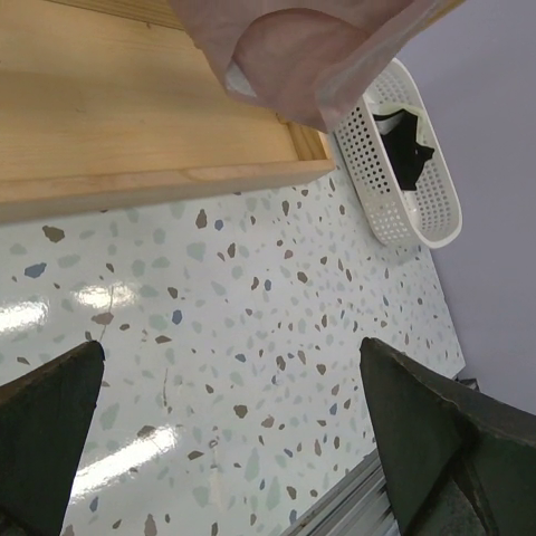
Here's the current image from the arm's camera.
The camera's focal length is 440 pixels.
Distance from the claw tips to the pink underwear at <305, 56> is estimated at two hundred fifty-seven millimetres.
